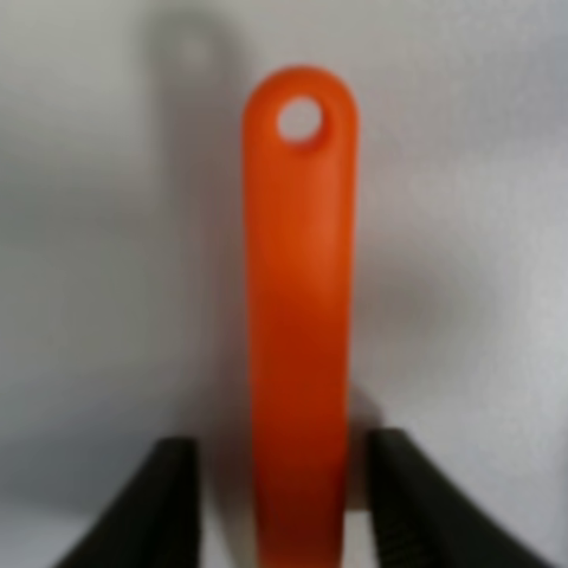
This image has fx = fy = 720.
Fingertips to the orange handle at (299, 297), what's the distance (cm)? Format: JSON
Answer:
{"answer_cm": 4.1}
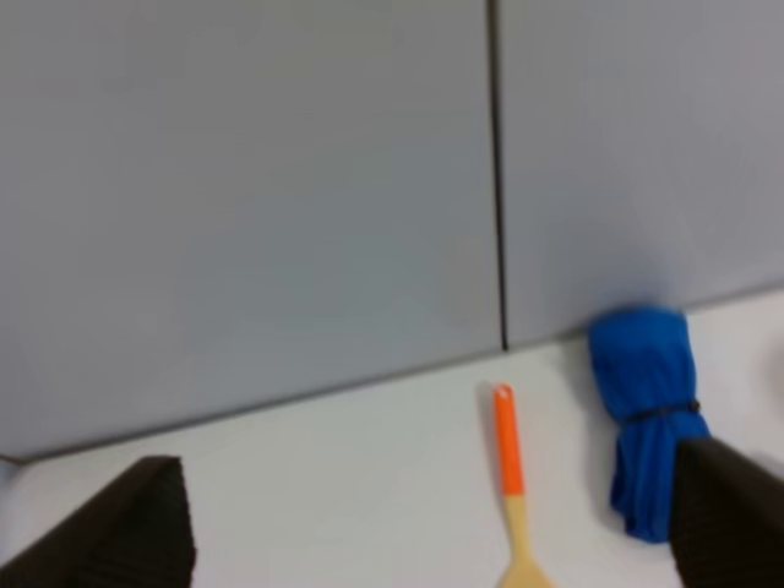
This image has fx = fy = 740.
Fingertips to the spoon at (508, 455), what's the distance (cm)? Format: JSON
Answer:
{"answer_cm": 40.1}
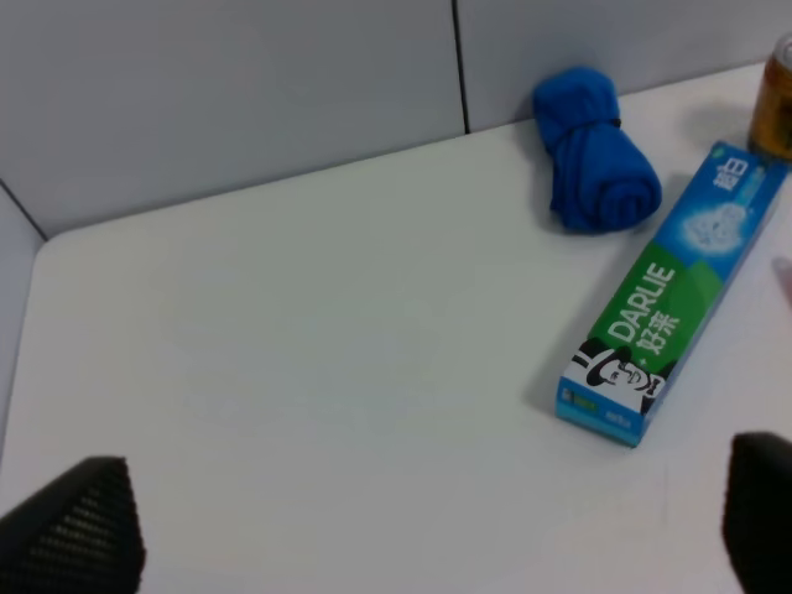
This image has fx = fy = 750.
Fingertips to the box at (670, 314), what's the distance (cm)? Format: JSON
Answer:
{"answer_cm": 39.3}
